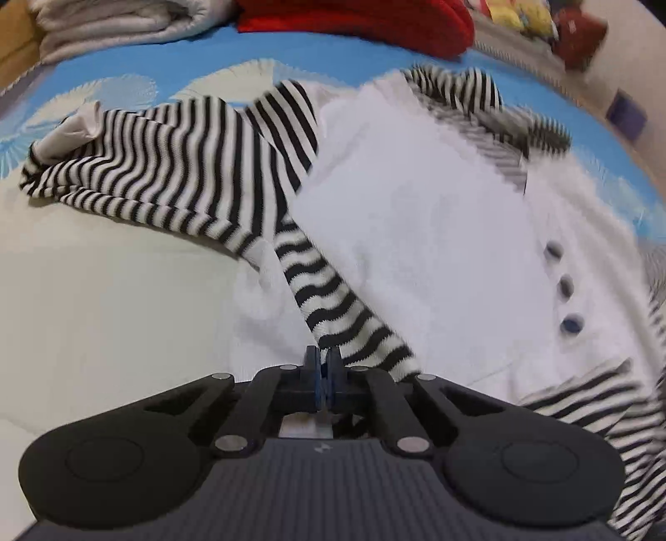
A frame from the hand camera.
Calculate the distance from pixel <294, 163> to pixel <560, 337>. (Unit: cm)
about 24.7 centimetres
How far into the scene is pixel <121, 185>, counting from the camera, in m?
about 0.207 metres
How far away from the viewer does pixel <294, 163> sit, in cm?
about 23.2 centimetres
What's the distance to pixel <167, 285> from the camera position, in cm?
about 18.2 centimetres
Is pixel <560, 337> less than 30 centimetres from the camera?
yes
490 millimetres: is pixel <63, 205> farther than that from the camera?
no
